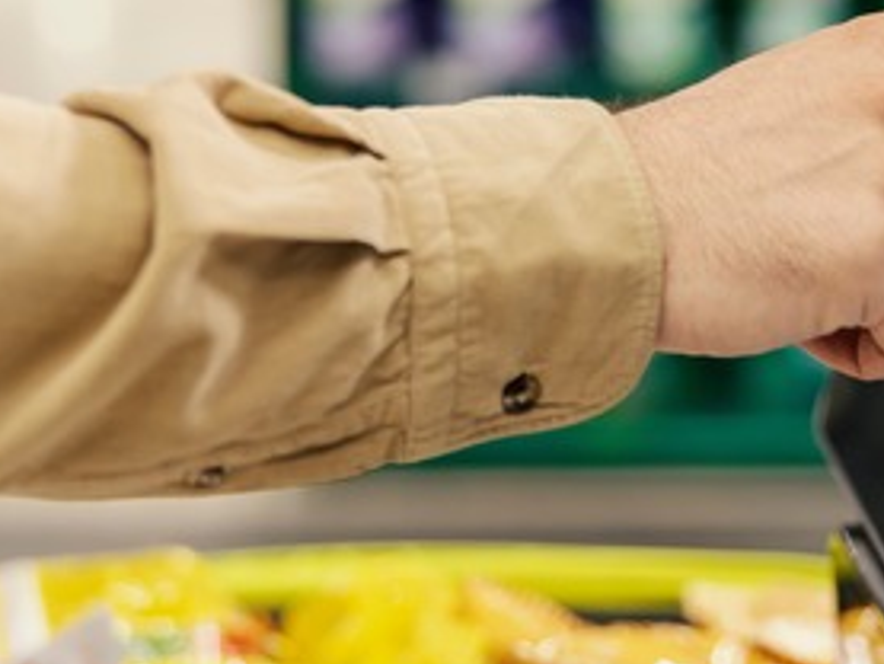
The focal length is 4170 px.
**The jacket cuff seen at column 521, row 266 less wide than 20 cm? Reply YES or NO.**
YES

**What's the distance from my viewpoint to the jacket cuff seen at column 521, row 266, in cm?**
The depth is 126.5 cm.

